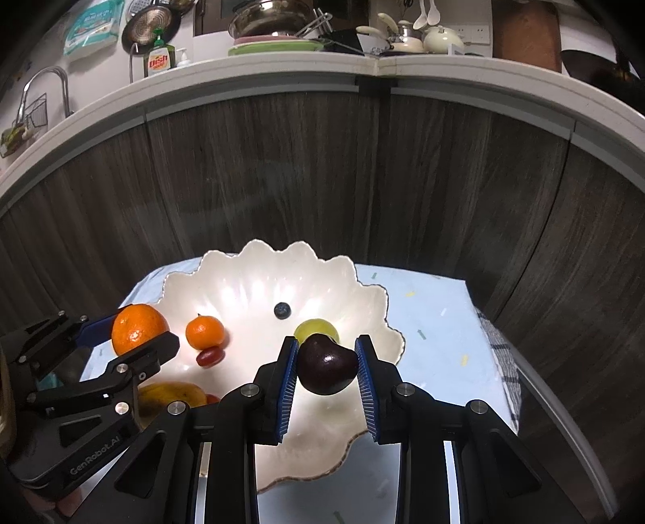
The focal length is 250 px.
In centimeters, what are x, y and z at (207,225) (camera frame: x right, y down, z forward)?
(-22.9, -10.1, 43.7)

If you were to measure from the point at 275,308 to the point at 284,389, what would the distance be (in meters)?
0.226

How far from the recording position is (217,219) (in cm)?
44.0

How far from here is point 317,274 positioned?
30.4 cm

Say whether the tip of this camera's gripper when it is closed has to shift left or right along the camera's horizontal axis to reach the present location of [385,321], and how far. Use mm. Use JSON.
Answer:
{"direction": "right", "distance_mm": 56}

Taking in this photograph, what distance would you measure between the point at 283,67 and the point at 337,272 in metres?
0.348

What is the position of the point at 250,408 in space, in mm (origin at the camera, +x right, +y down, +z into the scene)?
(-24, 42, 70)

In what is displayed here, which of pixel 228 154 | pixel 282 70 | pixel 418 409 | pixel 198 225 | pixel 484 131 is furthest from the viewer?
pixel 198 225

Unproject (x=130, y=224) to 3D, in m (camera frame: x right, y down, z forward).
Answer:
(-0.365, -0.100, 0.353)

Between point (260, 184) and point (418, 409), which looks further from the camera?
point (260, 184)

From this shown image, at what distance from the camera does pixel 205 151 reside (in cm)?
35.1

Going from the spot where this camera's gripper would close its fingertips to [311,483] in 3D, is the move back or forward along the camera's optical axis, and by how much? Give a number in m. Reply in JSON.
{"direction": "forward", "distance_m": 0.036}

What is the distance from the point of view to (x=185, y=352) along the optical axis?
25.3cm

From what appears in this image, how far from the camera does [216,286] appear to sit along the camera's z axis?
30.4 centimetres

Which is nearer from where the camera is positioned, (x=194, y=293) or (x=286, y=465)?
(x=286, y=465)

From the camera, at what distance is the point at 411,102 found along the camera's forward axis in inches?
13.43

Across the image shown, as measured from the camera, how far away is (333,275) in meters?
0.294

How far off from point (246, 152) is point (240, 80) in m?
0.138

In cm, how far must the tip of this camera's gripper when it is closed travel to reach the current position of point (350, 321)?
14.7

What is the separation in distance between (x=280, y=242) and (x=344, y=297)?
0.982 feet

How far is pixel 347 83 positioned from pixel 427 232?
331 mm

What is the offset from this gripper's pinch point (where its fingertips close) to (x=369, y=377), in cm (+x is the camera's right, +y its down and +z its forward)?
(1.5, 0.1, -4.3)

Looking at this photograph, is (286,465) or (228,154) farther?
(228,154)

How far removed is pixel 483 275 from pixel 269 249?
32.6 centimetres

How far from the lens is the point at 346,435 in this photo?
0.163 meters

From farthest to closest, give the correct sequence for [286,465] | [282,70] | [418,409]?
[282,70]
[286,465]
[418,409]

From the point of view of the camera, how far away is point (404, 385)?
7.8 cm
